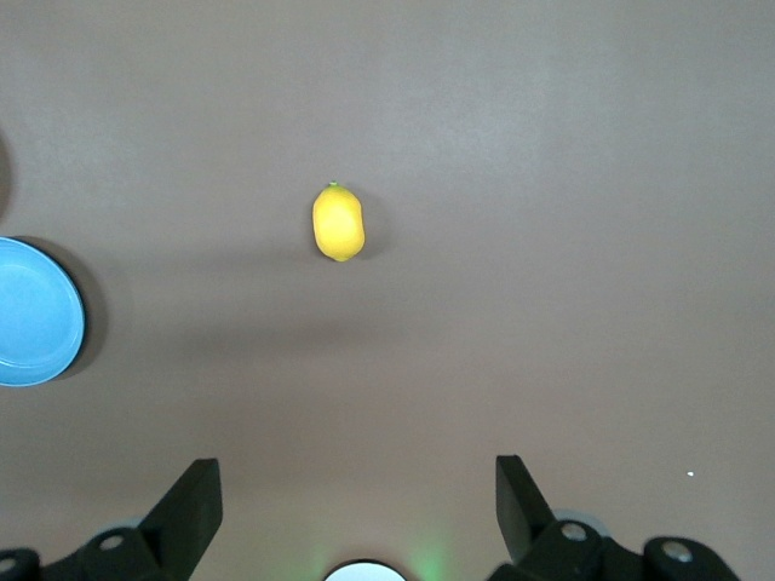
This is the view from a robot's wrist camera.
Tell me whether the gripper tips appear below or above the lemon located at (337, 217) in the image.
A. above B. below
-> B
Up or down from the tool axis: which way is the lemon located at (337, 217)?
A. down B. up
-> B
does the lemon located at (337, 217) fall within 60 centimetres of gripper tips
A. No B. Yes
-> B
